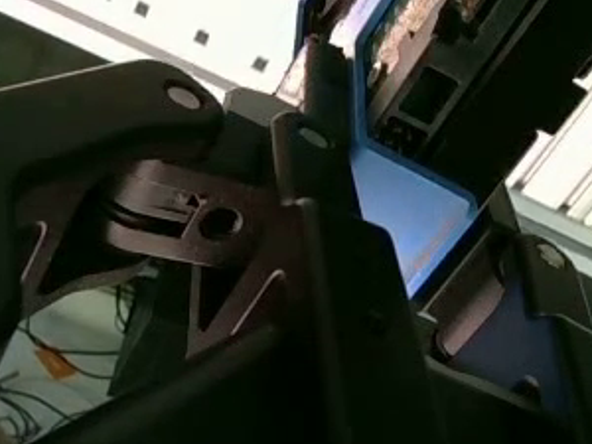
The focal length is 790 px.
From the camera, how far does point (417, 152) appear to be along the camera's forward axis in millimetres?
140

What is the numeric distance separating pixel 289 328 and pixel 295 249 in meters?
0.01

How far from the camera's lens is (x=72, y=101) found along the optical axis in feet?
0.33

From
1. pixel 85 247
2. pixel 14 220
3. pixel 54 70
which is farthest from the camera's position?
pixel 54 70

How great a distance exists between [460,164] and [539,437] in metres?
0.06

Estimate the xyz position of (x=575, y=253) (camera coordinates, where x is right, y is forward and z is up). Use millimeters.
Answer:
(205, 565, -23)

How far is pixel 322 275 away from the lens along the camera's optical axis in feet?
0.29

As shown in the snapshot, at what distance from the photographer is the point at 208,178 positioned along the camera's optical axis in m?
0.11

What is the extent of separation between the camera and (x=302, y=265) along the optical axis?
92mm

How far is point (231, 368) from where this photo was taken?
0.08 meters

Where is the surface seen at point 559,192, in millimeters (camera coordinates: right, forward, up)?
(184, 537, 21)

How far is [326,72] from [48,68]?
4.322 ft

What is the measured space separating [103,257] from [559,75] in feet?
0.26

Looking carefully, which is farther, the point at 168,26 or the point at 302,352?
the point at 168,26

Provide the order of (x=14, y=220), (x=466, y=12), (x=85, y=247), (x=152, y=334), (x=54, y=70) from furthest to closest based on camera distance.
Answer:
(x=54, y=70)
(x=152, y=334)
(x=466, y=12)
(x=85, y=247)
(x=14, y=220)

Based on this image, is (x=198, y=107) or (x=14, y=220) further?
(x=198, y=107)

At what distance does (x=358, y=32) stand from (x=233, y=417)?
0.352 feet

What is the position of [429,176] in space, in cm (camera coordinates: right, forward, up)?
(2.3, 13.7, 0.8)

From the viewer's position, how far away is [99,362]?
1.57 metres

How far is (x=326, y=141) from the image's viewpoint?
0.12 metres

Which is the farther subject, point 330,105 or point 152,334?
point 152,334

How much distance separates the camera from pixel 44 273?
100 mm

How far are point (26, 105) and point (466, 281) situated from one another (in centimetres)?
7.7
